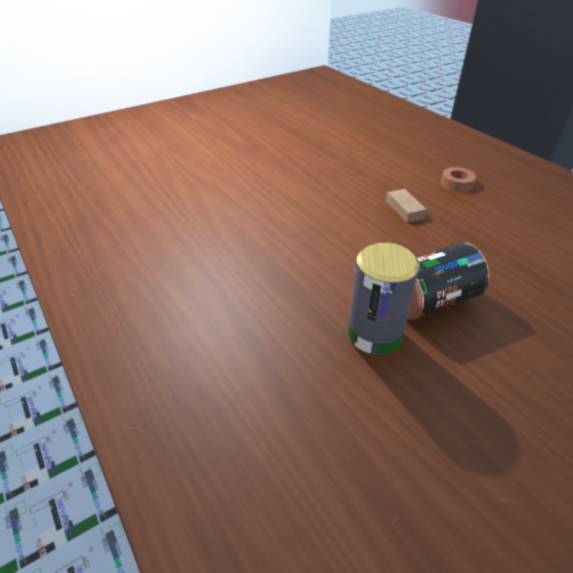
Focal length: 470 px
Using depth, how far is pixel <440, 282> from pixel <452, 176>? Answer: 38.6 cm
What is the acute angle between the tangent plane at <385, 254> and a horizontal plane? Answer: 0 deg
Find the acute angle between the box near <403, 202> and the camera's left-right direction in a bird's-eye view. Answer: 71 deg
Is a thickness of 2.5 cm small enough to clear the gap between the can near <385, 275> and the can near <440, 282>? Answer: no
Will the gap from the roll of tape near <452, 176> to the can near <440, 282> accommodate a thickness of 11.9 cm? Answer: yes
